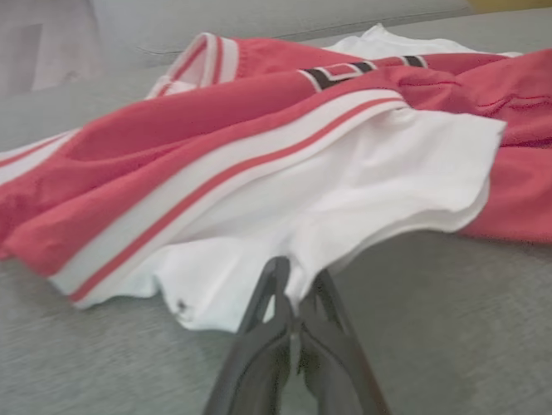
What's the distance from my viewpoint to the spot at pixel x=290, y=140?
16.0 centimeters

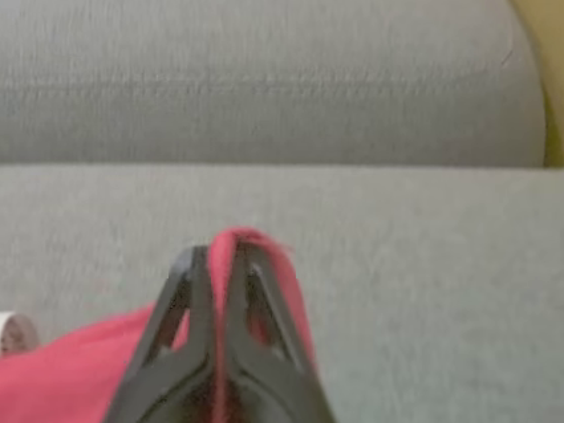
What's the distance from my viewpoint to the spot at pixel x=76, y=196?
26.0 centimeters

